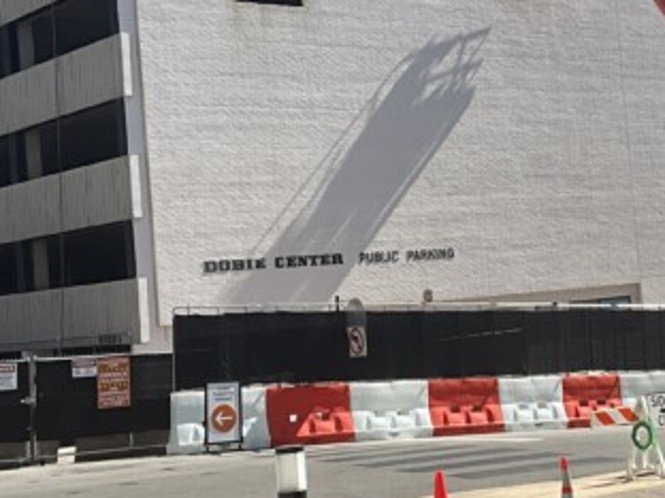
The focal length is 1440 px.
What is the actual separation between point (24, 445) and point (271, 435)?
13.8 ft

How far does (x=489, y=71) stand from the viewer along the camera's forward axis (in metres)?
42.8

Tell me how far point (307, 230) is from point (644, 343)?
9704mm

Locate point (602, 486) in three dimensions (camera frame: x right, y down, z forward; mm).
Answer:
(2898, 2560, 15377)

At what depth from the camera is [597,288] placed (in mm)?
45178

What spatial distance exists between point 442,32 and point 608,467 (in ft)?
83.9

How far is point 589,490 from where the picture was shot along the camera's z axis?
15.0 m

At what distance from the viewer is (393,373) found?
2949cm

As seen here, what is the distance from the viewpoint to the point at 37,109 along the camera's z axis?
129ft

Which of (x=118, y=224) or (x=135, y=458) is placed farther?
(x=118, y=224)

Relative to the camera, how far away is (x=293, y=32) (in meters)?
38.6

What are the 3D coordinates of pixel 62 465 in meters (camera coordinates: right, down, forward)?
(-4.56, 3.68, 25.47)

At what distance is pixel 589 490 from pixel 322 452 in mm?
8591

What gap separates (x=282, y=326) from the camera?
93.2ft

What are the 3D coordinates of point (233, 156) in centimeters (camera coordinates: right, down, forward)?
(-250, -238, 3712)

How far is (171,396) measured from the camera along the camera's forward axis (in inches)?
1028

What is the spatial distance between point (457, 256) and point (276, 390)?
16.1 meters

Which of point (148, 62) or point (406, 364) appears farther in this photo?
point (148, 62)

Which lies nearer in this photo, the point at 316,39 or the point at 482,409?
the point at 482,409

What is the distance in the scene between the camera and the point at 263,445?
85.1 feet

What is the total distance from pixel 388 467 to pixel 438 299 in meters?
21.5
